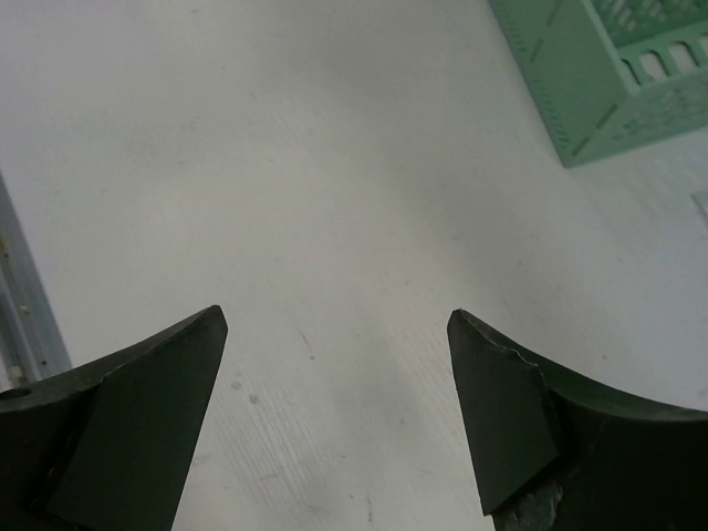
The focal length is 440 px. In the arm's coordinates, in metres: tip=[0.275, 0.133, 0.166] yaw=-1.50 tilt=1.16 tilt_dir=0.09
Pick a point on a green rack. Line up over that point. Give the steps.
Green rack: at (615, 69)
Where the gripper would land: (356, 355)
Error right in the image ≈ 0.147 m
Error up in the image ≈ 0.148 m
Image right, in the arm's axes = (cos(yaw), sin(yaw)) = (cos(-1.50), sin(-1.50)) = (0.071, -0.997)
Image up, in the arm's axes = (-sin(yaw), cos(yaw)) = (0.997, 0.071)
Move = error right × image right + error up × image up = 0.147 × (0.071, -0.997) + 0.148 × (0.997, 0.071) = (0.158, -0.136) m
Goal = tip + move = (0.275, 0.133) + (0.158, -0.136) = (0.433, -0.003) m
Length of the move = √(0.158² + (-0.136)²) = 0.208 m
Lined up before the move (within 0.02 m)? 0.208 ≥ 0.02, so no
